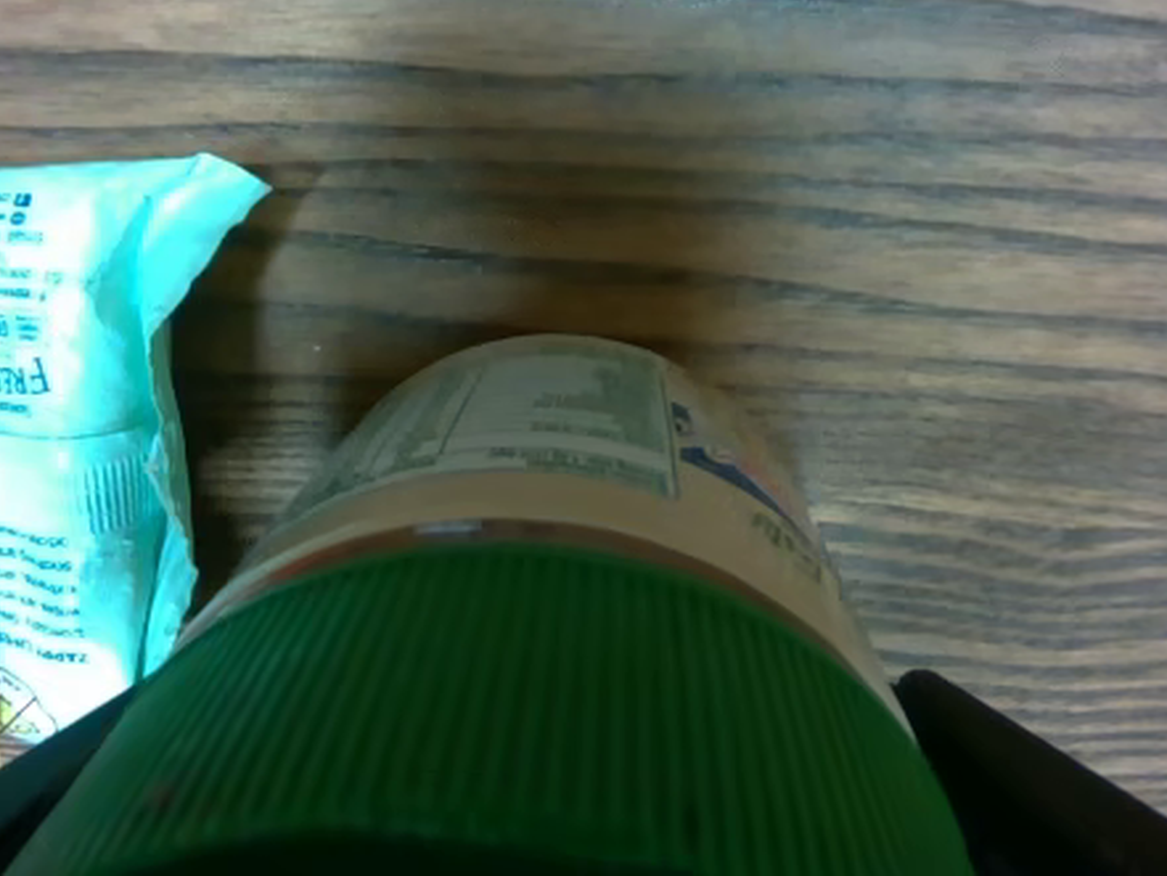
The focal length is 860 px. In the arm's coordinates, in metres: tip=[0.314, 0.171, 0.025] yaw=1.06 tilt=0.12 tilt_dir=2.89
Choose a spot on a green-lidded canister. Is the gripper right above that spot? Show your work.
Green-lidded canister: pixel (522, 673)
Going straight down, the gripper lands at: (565, 567)
Gap right in the picture ≈ 0.000 m
Gap up in the picture ≈ 0.030 m, ignoring height (the point only appears below the landing spot because of the viewpoint)
Picture right, in the arm's axes = (cos(yaw), sin(yaw)) = (cos(1.06), sin(1.06)) = (0.489, 0.872)
Picture up, in the arm's axes = (-sin(yaw), cos(yaw)) = (-0.872, 0.489)
Move = gap right * picture right + gap up * picture up = 0.000 * (0.489, 0.872) + 0.030 * (-0.872, 0.489) = (-0.026, 0.015) m
Target = tip + move = (0.314, 0.171) + (-0.026, 0.015) = (0.288, 0.186) m
Distance to move = sqrt((-0.026)^2 + 0.015^2) = 0.030 m
Lined up (within 0.02 m)? 0.030 >= 0.02, so no
